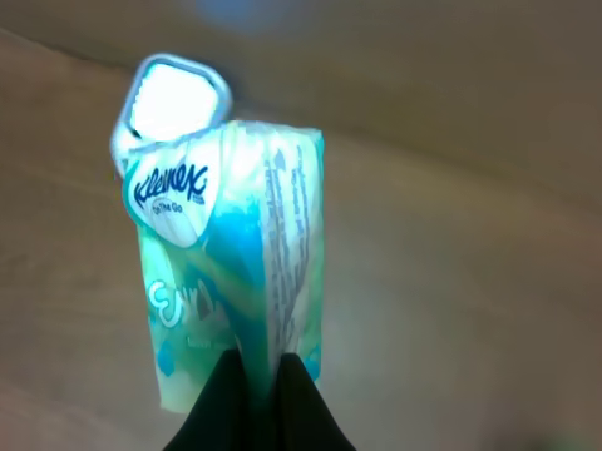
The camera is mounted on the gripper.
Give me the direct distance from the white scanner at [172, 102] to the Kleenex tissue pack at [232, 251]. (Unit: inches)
approx. 14.2in
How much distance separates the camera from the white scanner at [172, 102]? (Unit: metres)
approx. 0.396m
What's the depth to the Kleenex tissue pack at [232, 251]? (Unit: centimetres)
approx. 7.9cm
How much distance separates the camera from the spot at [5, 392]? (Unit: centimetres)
approx. 36.6cm
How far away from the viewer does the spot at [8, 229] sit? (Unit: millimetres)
approx. 416mm
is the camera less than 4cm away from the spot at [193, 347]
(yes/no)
no
